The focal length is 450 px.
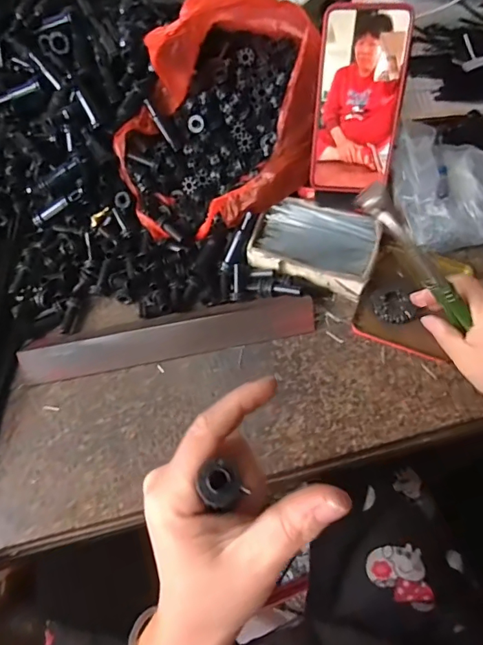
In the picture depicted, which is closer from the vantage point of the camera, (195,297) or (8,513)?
(8,513)

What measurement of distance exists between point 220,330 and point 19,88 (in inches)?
15.30

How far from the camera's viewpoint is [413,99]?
1.992 feet

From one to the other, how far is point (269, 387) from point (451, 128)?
50.6 cm

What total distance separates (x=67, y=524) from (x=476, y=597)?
1.398ft

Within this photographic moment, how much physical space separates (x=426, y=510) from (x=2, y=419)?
0.47 metres

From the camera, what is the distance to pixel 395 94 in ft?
1.33

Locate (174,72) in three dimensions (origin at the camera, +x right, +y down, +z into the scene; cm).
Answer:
(-7.3, -27.4, 47.4)

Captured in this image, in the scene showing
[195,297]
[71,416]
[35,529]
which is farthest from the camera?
[195,297]

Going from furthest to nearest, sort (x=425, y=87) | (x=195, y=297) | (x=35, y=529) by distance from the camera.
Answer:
(x=425, y=87) → (x=195, y=297) → (x=35, y=529)

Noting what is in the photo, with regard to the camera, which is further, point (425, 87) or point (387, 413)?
point (425, 87)

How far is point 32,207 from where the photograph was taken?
511 mm

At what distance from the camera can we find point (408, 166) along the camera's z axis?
436 mm

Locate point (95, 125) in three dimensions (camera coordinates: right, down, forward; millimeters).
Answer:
(-166, -225, 496)

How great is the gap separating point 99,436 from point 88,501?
5.5 centimetres

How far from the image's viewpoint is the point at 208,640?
213 millimetres

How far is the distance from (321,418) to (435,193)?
0.25 meters

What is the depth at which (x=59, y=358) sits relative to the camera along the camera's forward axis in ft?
1.42

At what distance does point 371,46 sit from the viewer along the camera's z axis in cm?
38.7

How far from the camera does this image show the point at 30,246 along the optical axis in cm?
49.7

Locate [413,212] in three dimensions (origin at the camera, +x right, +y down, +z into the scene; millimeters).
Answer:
(179, -115, 461)

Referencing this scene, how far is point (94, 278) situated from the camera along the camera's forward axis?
48.2 cm

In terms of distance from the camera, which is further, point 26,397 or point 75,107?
point 75,107
